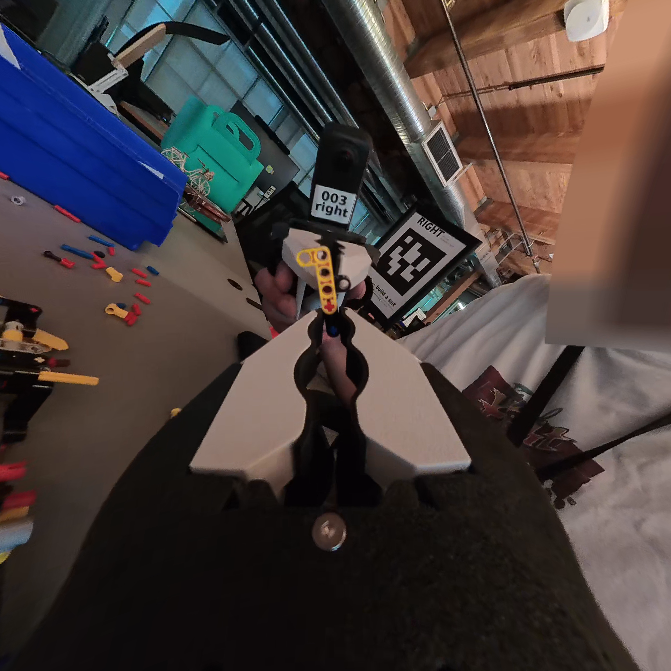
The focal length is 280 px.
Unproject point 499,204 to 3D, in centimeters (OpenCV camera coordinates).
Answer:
(263.4, -211.1, 452.8)

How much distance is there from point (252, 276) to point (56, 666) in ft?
3.152

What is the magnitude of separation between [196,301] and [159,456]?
0.373 meters

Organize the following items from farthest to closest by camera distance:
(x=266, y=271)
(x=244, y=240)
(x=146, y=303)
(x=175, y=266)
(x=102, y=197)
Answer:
(x=244, y=240) → (x=175, y=266) → (x=102, y=197) → (x=146, y=303) → (x=266, y=271)

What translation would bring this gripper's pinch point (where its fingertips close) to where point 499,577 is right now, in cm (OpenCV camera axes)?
(2.6, 5.3, -10.8)

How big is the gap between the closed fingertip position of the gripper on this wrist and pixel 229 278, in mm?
492

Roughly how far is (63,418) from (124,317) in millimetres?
121

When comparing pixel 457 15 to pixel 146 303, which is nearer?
pixel 146 303

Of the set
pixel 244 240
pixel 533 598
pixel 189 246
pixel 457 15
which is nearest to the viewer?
pixel 533 598

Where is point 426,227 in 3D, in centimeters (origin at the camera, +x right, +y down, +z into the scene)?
(24.8, -29.6, 77.1)

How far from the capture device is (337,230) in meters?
0.260

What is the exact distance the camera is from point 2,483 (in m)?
0.091

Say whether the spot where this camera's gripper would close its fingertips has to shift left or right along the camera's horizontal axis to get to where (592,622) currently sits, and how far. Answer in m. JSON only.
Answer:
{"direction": "right", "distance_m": 0.039}

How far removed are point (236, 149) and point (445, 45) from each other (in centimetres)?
319.6

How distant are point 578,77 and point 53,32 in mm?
6787

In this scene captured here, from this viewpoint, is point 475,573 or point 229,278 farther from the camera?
point 229,278

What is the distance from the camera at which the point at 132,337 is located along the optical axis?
0.828 ft

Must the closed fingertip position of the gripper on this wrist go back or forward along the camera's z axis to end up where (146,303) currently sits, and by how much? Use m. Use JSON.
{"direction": "forward", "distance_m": 0.154}

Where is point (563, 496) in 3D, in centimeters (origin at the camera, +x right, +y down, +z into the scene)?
(18.3, 12.9, 22.6)

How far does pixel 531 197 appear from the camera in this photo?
3.886m

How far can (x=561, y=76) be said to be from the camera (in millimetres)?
2498

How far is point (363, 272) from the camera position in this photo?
186 millimetres

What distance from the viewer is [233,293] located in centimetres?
52.9

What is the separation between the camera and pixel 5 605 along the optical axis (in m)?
0.103

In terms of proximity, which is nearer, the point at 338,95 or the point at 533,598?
the point at 533,598

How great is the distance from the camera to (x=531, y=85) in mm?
2830

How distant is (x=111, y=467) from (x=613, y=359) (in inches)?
15.90
